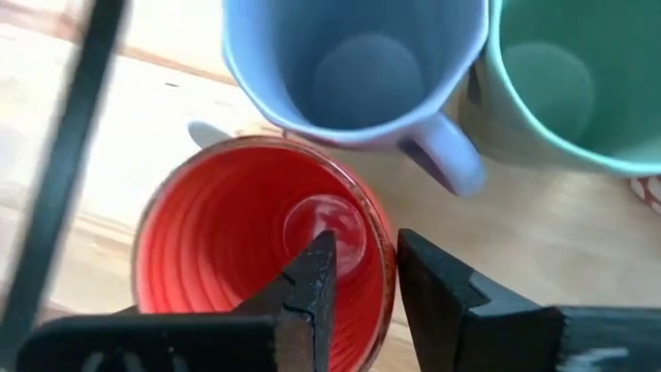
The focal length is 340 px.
Left or right: which way must the jaws travel to line up with the green mug @ (573, 87)?
Right
By how much should the gripper move forward to bring its tips level with the green mug @ (573, 87)? A rough figure will do. Write numbers in words.
Ten centimetres
Would the jaws have to travel up or down in the wrist-cam image to be aimed directly at the green mug @ (573, 87)?
Up
